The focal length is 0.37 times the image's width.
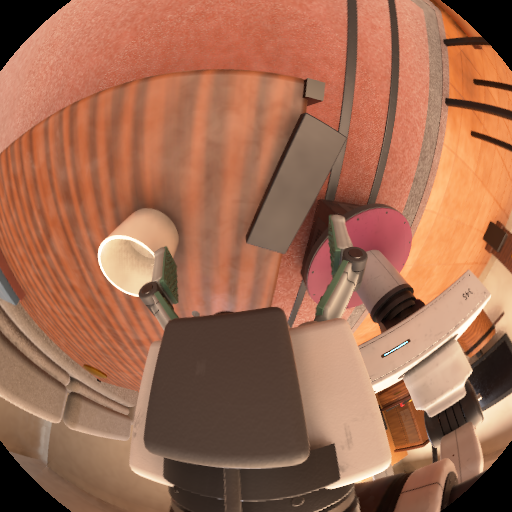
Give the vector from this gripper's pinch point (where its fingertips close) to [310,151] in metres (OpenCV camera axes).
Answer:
(0.069, -0.106, 0.029)

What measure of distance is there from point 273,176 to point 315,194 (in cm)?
5.6

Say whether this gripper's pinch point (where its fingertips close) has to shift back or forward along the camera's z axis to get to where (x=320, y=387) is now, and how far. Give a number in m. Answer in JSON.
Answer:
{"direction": "back", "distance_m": 0.116}

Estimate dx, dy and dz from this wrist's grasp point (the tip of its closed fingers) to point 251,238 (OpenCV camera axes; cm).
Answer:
(0.1, -1.1, 9.0)

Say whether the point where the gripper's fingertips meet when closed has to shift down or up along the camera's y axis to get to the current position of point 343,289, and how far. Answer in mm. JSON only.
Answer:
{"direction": "down", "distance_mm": 30}

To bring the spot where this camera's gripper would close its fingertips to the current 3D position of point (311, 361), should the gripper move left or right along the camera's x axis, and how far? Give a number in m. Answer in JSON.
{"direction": "right", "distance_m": 0.023}

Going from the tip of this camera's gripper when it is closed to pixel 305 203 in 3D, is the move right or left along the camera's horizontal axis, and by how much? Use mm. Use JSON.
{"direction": "right", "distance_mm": 69}

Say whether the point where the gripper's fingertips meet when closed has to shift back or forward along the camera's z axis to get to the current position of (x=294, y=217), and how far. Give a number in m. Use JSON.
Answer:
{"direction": "forward", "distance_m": 0.078}

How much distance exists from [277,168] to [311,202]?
6.0 cm

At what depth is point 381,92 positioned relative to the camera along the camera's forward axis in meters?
0.420

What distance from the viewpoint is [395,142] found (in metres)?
0.543

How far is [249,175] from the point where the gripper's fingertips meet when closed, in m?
0.103

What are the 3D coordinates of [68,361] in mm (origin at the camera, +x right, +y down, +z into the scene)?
(-1827, 1028, 985)

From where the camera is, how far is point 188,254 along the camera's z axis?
0.896 ft

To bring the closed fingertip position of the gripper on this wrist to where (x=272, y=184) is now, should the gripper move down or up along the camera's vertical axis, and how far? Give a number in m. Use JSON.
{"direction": "up", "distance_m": 0.070}

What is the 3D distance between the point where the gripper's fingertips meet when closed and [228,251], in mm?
124

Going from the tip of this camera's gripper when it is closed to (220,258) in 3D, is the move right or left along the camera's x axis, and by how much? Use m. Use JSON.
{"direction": "left", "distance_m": 0.046}

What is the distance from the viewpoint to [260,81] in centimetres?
14.8

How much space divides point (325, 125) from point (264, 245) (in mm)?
172

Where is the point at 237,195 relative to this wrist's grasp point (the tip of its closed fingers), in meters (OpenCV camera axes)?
(-0.016, -0.064, 0.072)
